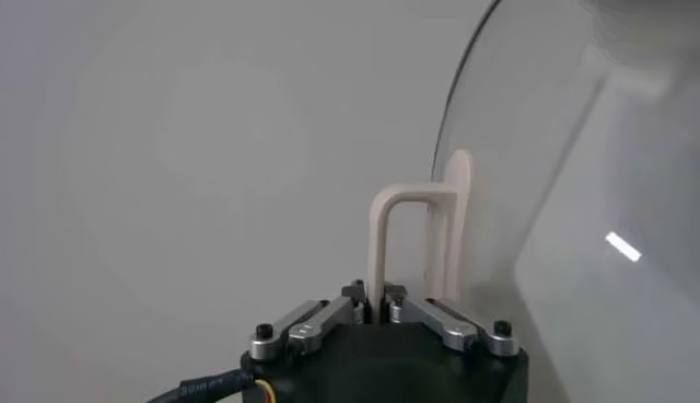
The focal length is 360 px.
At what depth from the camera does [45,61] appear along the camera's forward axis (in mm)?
467

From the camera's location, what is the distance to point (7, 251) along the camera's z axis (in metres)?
0.497

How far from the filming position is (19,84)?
0.472 m

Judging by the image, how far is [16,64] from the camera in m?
0.469

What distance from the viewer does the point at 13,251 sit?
49.7cm

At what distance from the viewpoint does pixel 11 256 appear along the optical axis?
0.498 metres

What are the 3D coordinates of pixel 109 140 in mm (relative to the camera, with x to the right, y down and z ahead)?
(-325, -85, 475)

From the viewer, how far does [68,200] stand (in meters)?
0.487

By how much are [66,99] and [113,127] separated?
0.238 feet

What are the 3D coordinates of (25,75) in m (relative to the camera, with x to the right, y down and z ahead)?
(-0.433, -0.171, 0.470)

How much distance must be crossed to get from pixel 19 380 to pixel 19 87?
41.4 centimetres

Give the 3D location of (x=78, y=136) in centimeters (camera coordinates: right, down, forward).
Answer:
(-36.9, -9.2, 47.6)

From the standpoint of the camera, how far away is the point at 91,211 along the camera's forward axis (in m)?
0.487

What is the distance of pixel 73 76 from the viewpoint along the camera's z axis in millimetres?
467
